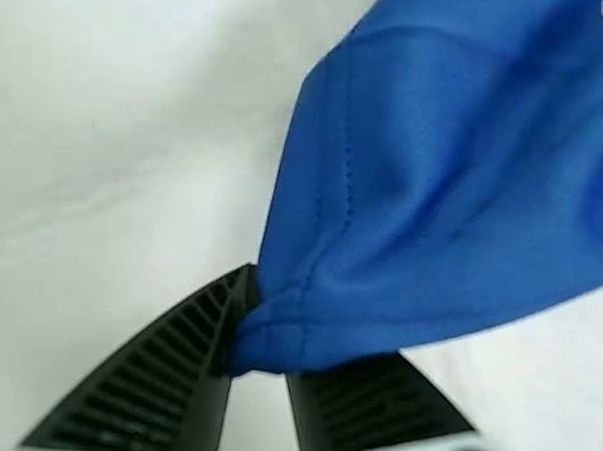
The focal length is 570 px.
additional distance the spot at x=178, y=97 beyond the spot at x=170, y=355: 3.0 inches
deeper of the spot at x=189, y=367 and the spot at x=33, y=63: the spot at x=33, y=63
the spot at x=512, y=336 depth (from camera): 7.5 inches
